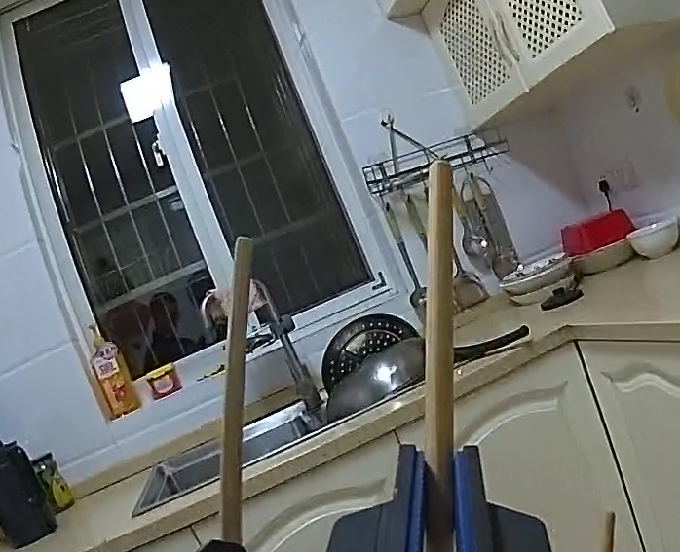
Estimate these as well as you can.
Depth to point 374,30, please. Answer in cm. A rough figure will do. I'd estimate 182cm.
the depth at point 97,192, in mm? Approximately 1701mm.
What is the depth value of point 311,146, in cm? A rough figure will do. That's 183cm.
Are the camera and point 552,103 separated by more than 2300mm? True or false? false
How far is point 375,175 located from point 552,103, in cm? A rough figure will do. About 61cm, straight-line.
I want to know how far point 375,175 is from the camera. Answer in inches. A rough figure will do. The depth is 70in.
